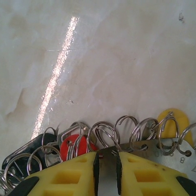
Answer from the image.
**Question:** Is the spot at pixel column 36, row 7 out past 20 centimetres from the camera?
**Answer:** no

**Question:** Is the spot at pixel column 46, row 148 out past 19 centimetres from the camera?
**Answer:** no

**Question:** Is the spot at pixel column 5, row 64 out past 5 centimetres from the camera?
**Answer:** yes

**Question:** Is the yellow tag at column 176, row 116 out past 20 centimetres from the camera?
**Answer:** no

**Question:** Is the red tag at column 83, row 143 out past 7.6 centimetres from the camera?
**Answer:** yes

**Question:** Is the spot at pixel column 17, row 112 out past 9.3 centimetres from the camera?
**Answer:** yes

